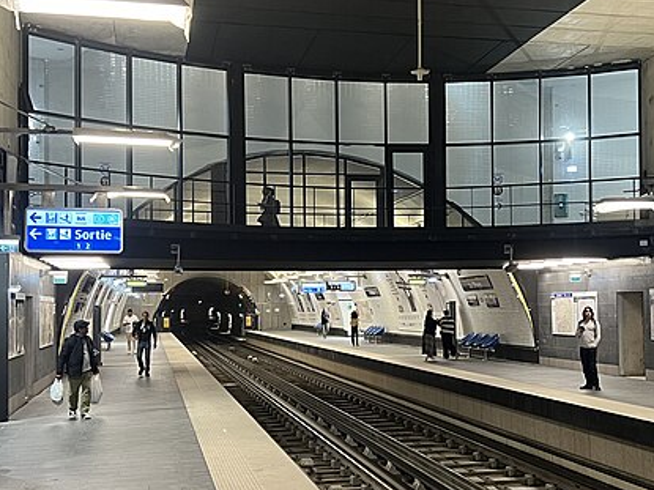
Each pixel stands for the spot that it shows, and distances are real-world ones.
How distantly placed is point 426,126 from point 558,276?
5332mm

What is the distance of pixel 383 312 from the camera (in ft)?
117

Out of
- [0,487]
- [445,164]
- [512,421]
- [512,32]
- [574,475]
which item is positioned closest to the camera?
[0,487]

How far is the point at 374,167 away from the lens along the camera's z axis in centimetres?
2007

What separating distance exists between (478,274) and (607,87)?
659cm

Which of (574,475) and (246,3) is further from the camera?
(246,3)

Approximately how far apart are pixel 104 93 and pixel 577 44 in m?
9.89

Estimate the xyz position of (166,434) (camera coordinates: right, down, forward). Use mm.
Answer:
(-2239, 2658, 12249)

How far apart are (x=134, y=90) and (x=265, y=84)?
3.03 meters

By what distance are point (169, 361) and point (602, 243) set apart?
19.1m

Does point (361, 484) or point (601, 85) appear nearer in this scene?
point (361, 484)

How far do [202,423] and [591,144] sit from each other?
36.9 ft

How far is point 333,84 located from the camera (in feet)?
66.9

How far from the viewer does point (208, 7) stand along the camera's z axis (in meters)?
15.7

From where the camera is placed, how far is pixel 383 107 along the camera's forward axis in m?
20.4

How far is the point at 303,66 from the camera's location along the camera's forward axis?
20.0 metres

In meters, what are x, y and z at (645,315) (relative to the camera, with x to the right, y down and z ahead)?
(6.87, 1.53, 18.15)

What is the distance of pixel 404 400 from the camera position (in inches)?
783

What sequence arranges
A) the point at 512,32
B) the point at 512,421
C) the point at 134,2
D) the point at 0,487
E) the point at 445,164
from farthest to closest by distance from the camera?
the point at 445,164, the point at 512,32, the point at 512,421, the point at 0,487, the point at 134,2

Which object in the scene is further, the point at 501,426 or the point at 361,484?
the point at 501,426

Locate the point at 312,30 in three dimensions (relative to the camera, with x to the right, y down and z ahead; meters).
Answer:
(-0.25, -4.16, 17.02)

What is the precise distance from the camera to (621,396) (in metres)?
14.4

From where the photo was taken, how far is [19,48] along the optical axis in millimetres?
16389
